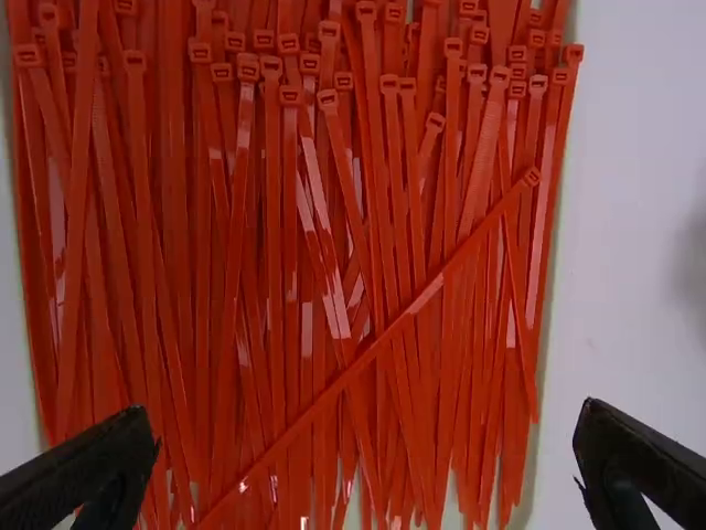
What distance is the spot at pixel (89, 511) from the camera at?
about 8.0 cm
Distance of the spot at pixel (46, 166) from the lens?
about 17.8 cm
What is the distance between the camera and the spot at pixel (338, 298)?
about 21.4 cm
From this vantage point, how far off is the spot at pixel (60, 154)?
about 17.5 cm
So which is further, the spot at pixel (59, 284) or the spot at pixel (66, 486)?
the spot at pixel (59, 284)
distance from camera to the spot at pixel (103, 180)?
about 18.2 cm
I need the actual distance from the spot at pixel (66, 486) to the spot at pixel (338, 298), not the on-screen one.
about 15.2 cm
